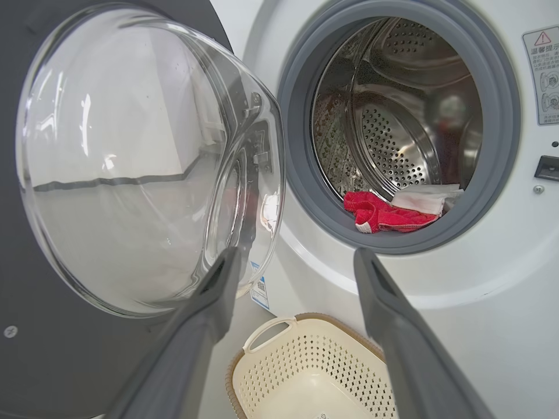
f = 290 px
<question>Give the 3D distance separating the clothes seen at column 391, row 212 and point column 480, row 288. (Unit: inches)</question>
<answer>About 6.5 inches.</answer>
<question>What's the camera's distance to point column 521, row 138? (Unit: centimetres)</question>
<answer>About 25.5 centimetres.</answer>
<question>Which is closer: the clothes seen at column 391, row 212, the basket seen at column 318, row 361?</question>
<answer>The clothes.</answer>
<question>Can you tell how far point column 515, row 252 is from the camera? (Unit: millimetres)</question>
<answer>About 290 millimetres.</answer>
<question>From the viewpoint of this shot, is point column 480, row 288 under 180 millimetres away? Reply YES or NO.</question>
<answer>NO.</answer>
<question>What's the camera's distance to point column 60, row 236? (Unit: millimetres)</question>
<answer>About 183 millimetres.</answer>
